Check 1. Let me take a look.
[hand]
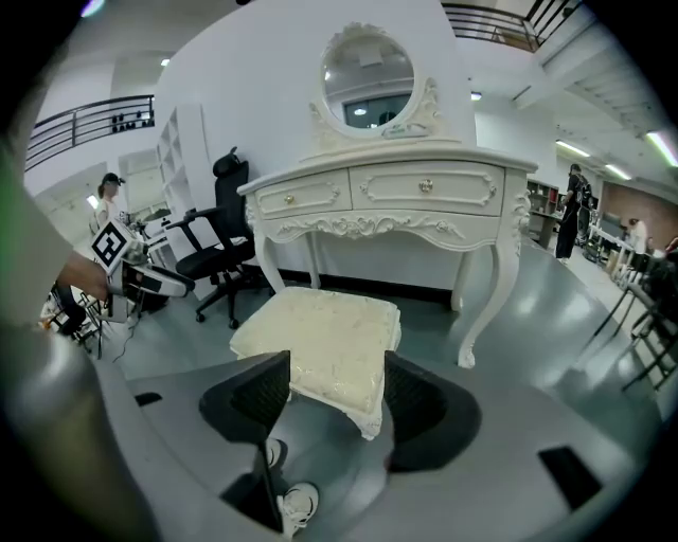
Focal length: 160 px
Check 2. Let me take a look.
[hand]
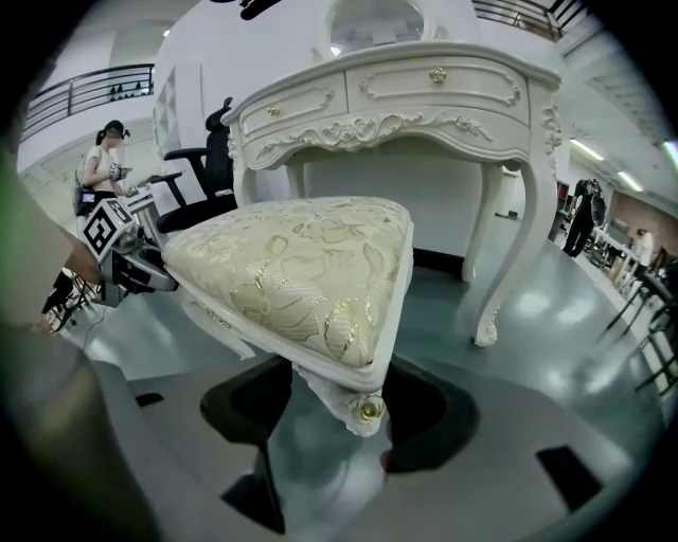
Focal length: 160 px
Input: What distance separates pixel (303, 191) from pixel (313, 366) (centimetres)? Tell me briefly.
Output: Estimated: 92.8 centimeters.
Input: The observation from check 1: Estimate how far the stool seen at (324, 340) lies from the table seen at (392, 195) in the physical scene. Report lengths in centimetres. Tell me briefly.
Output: roughly 38.0 centimeters
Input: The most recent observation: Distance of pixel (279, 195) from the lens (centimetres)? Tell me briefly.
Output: About 97.5 centimeters from the camera.
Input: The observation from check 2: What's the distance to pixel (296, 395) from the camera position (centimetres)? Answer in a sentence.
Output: It's 36.1 centimeters away.
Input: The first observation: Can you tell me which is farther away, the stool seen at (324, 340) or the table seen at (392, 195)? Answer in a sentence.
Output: The table is deeper.
